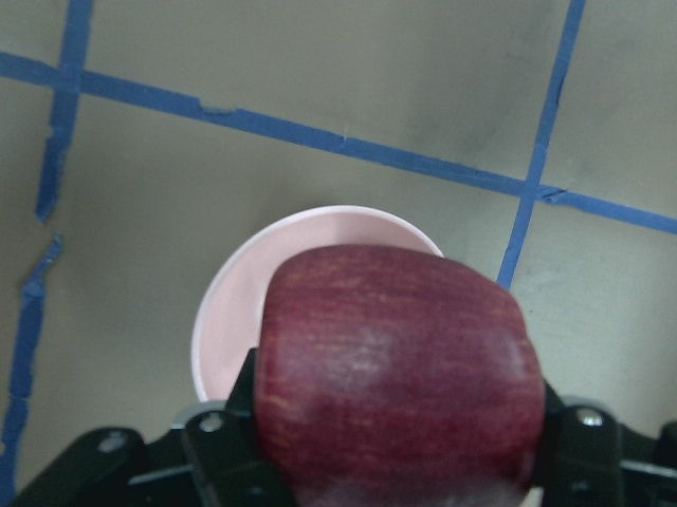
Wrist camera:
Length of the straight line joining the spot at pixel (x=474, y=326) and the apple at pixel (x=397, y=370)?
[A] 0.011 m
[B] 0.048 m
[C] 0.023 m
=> [C] 0.023 m
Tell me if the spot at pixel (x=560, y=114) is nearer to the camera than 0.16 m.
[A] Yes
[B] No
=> [B] No
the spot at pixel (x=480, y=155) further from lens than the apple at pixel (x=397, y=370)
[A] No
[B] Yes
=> [B] Yes
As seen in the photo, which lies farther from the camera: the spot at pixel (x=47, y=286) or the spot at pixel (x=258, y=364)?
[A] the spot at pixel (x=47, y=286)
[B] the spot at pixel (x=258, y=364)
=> [A] the spot at pixel (x=47, y=286)
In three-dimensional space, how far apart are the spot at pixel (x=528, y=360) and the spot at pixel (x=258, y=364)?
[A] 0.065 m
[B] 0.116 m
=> [A] 0.065 m
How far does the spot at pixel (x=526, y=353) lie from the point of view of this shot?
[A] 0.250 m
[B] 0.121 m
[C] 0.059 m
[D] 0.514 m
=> [B] 0.121 m
